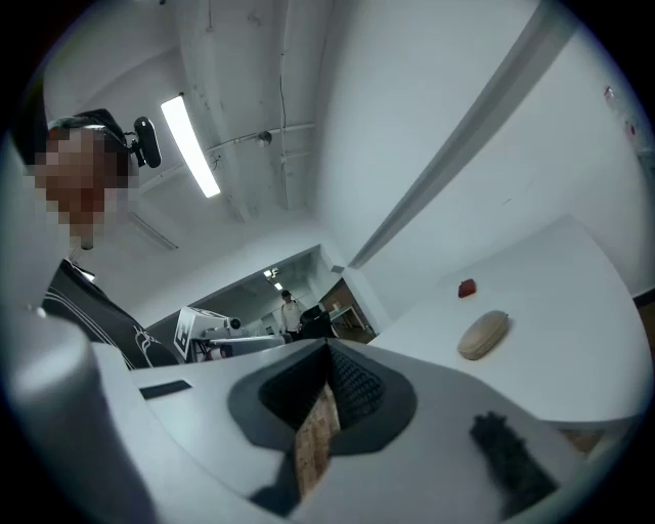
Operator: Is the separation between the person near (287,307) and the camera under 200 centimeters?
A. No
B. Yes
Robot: A
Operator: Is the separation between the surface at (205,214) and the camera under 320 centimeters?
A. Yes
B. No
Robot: A
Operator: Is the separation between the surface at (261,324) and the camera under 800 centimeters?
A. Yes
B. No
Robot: A
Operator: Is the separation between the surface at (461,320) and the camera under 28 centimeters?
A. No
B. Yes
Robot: A
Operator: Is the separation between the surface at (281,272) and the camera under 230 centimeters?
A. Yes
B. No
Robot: B
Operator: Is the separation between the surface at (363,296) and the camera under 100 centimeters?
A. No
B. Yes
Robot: A
